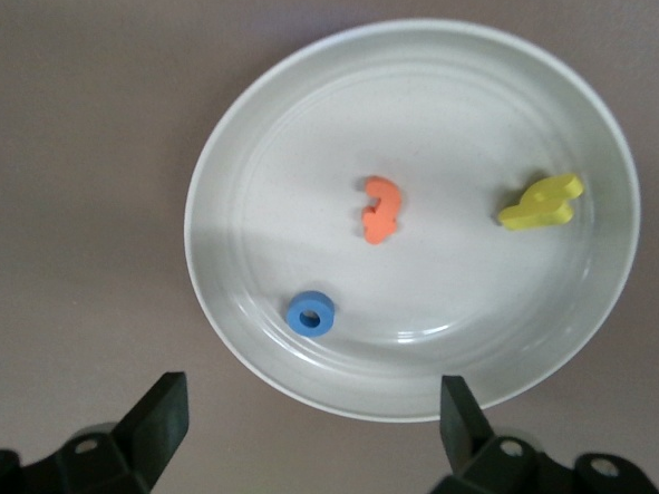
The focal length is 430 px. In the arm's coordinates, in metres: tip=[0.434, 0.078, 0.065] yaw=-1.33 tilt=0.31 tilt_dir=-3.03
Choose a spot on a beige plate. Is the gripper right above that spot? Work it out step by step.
Beige plate: at (467, 126)
Spot straight below the gripper: (328, 292)
Offset right in the image ≈ 0.062 m
Offset up in the image ≈ 0.085 m
Image right, in the arm's axes = (cos(yaw), sin(yaw)) = (cos(-1.33), sin(-1.33)) = (0.238, -0.971)
Image up, in the arm's axes = (-sin(yaw), cos(yaw)) = (0.971, 0.238)
Move = offset right × image right + offset up × image up = 0.062 × (0.238, -0.971) + 0.085 × (0.971, 0.238) = (0.097, -0.040) m
New position = tip + move = (0.434, 0.078) + (0.097, -0.040) = (0.531, 0.038) m
Distance to move = √(0.097² + (-0.040)²) = 0.105 m
Lined up (within 0.02 m)? 0.105 ≥ 0.02, so no
